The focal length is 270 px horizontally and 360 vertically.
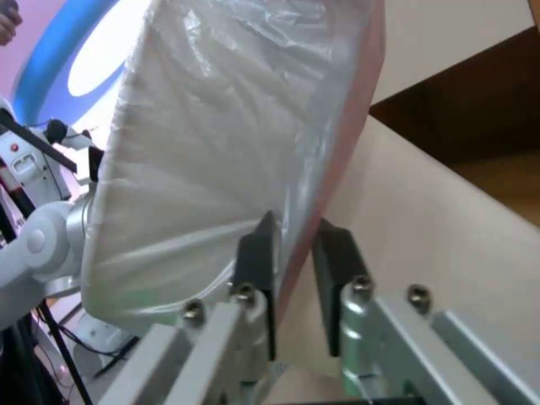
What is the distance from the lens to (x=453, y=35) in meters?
0.320

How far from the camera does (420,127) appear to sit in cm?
73.5

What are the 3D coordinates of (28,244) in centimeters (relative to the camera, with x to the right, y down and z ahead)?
(-31.2, 3.9, 34.7)

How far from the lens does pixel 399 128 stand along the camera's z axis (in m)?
0.698

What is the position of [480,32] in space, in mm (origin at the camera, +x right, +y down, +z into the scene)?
(234, -144, 300)

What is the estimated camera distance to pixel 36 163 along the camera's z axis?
1614mm

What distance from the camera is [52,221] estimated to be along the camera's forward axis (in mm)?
353

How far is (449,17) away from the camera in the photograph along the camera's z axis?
0.313m

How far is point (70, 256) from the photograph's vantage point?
360 mm

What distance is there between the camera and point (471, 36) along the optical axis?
1.012 feet

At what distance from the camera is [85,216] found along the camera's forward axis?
35.7 centimetres
